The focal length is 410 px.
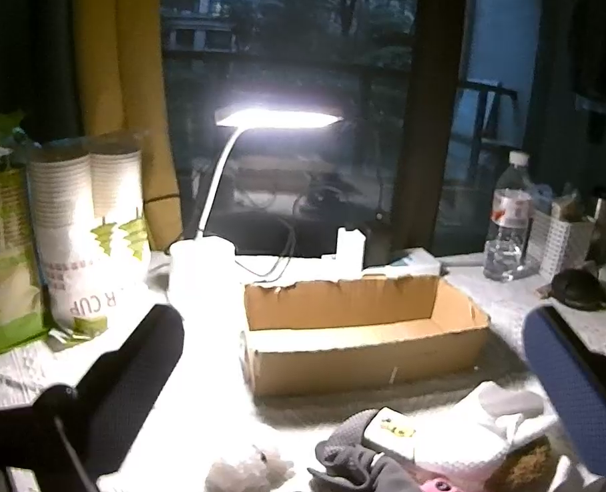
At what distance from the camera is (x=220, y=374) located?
1.362 feet

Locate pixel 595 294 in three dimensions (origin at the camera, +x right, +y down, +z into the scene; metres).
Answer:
(0.459, 0.094, 0.527)

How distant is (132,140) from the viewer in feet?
1.429

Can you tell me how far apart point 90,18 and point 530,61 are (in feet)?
2.722

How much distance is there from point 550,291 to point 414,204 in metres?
0.299

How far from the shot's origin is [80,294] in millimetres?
409

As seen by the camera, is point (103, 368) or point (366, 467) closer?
point (103, 368)

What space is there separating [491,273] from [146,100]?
0.620 m

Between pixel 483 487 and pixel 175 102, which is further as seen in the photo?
pixel 175 102

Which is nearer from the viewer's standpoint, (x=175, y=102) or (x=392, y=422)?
(x=392, y=422)

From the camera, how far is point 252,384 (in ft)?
1.280

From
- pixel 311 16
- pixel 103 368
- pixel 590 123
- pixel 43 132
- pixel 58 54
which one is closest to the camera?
pixel 103 368

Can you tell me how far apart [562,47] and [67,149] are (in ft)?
3.179

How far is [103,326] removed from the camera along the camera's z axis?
0.436 m

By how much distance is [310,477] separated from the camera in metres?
0.302

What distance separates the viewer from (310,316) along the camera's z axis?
0.496 meters

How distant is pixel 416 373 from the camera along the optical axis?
41.6cm

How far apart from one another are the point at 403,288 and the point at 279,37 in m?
0.462

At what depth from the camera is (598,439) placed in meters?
0.063

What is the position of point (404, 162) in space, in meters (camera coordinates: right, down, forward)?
(0.189, -0.154, 0.732)

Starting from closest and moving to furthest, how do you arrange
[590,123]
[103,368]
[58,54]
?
[103,368], [58,54], [590,123]

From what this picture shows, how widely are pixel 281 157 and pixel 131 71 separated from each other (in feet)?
1.024

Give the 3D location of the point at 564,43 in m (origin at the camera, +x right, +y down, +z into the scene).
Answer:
(0.592, -0.451, 0.707)
